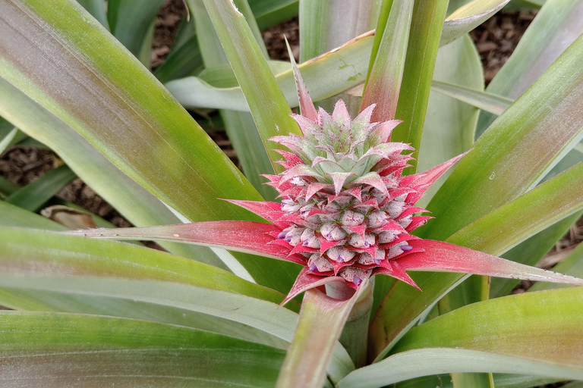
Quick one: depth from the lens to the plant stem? 12.7 inches
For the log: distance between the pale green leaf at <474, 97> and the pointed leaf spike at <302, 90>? 5.5 inches
